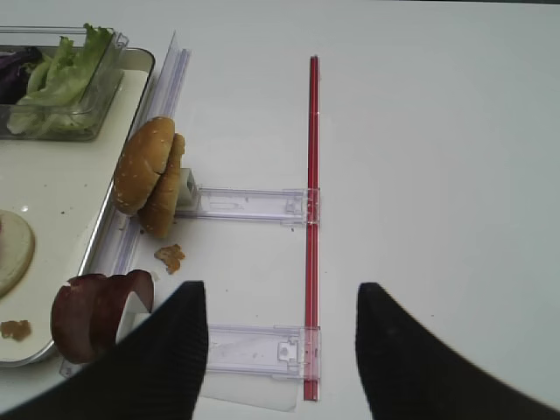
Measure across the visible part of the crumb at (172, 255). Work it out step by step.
True span ≈ 1.8 cm
Opposite edges: (164, 263), (180, 249)
Apparent span = √((180 − 164)² + (263 − 249)²) = 21 px
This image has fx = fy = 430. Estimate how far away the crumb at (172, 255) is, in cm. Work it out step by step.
Distance from the camera = focal length × true span ÷ apparent span = 430 × 1.8 ÷ 21 = 36.9 cm
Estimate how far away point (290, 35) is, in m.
0.560
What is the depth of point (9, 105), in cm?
42.5
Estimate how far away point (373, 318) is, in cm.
9.9
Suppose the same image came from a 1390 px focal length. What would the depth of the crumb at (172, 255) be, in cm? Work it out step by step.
Distance from the camera = focal length × true span ÷ apparent span = 1390 × 1.8 ÷ 21 = 119.1 cm
